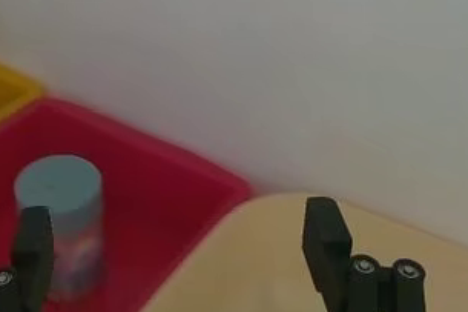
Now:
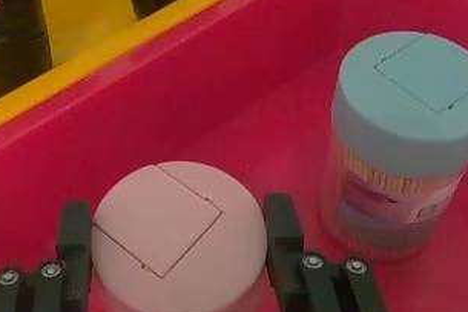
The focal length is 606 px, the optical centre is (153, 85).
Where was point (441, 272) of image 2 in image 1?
[109, 302]
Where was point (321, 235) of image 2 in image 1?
hidden
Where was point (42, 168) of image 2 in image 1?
out of view
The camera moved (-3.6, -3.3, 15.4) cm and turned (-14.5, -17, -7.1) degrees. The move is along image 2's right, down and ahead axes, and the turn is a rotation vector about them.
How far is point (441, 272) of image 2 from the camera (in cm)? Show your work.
Match in image 1: (109, 302)
Lens distortion: small
Without the rotation = (109, 302) rotated by (14.5, 17, 7.1) degrees = (273, 146)
Shift in x = 273 − 441 = -168 px
Pixels from centre = 273 − 153 = 120 px
Depth = (focal length × move right − pixels from centre × move ahead) ÷ shift = (606 × (-3.6) − 120 × 15.4) ÷ (-168) = (-2181.6 − 1848) ÷ (-168) = -4029.6 ÷ (-168) = 24.0 cm
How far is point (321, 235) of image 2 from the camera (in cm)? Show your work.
Match in image 1: hidden, so can't triangulate
Depth ≈ 25.0 cm
